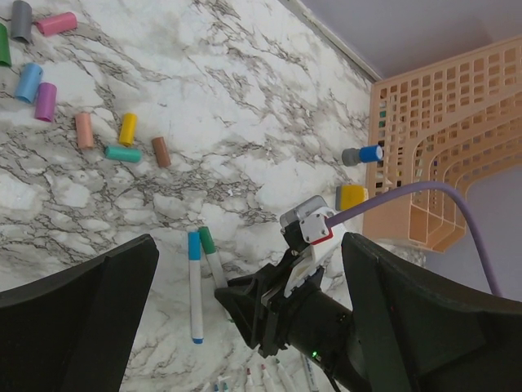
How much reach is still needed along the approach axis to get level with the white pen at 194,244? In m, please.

About 0.108 m.

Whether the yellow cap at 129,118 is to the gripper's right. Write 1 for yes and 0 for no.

0

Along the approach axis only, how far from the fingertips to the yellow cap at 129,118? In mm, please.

I'd say 177 mm.

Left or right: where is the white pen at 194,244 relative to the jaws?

Left!

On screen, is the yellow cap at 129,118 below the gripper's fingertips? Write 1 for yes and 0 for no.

0.

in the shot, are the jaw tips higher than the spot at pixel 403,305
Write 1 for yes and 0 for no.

1.

